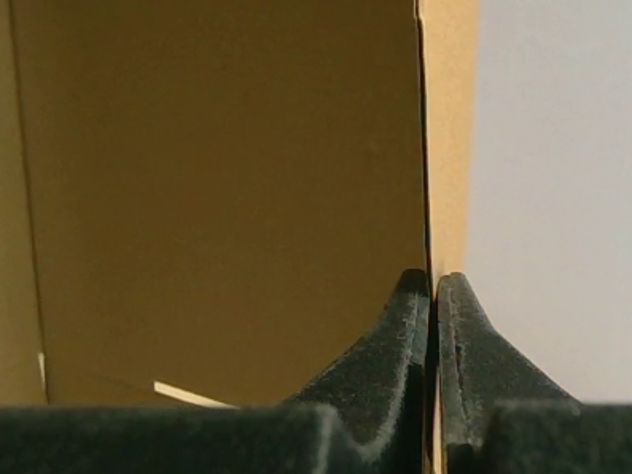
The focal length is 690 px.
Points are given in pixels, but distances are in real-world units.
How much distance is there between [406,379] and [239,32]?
0.15 m

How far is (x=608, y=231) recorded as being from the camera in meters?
0.48

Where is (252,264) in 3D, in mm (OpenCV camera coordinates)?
(-19, 9, 225)

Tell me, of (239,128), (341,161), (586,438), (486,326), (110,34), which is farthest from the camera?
(110,34)

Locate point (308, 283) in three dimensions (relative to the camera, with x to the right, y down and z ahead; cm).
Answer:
(-0.2, 1.4, 21.5)

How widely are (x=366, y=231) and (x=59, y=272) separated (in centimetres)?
13.9

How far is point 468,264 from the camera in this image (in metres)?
0.53

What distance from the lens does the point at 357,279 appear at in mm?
203

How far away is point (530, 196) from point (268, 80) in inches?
13.40

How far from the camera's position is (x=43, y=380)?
0.29 metres

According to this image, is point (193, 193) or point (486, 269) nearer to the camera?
point (193, 193)

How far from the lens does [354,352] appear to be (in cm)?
9.9

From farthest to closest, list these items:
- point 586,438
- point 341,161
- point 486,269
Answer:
point 486,269 > point 341,161 > point 586,438

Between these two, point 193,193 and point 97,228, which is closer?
point 193,193

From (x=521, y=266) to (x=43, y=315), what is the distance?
34.4 centimetres

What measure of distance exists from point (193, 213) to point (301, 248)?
4.4 centimetres

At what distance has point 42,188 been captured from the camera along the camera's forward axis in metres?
0.28

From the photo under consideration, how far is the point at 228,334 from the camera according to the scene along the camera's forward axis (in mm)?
240

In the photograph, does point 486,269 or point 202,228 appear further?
point 486,269

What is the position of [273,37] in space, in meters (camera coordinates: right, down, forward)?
(-0.012, -0.057, 0.200)

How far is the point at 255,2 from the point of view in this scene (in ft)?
0.66

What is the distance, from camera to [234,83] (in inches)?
8.42
